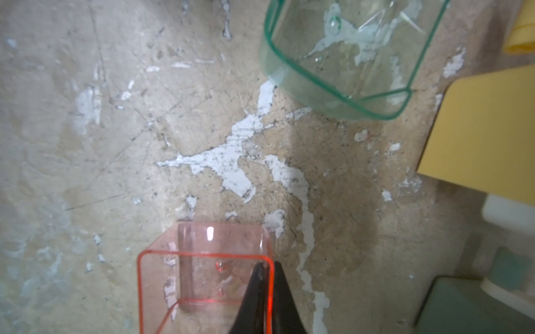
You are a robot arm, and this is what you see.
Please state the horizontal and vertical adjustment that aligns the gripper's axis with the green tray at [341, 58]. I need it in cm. right 3.6 cm, up 9.1 cm
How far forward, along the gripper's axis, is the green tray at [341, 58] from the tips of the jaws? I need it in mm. 41 mm
